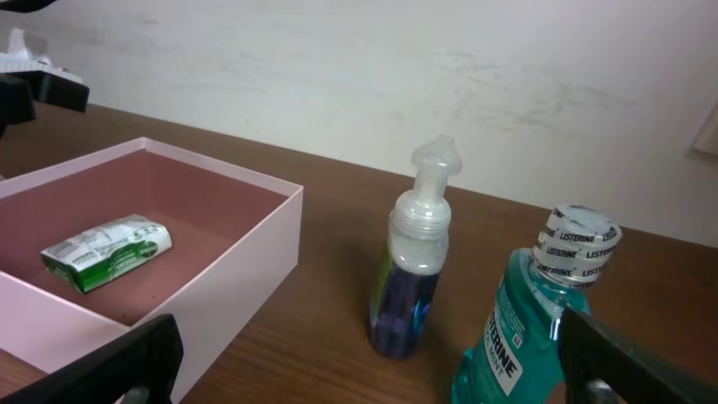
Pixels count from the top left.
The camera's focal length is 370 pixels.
- Could you figure out which of the bottles at (417, 264) and pixel (259, 198) is farther away?
- Pixel (259, 198)
- Answer this for the image: pixel (524, 57) closer to the camera than pixel (531, 383)? Write 1 for yes and 0 for no.
- 0
- Along the viewing direction, how far away is pixel (712, 186)? I need it in cm.
- 53.0 cm
- Checking: how far is pixel (25, 230) from my camera right now? I need it in cm.
- 29.3 cm
- Less than 70 cm from the camera: is that where pixel (619, 183) is? Write 1 for yes and 0 for no.
- 1
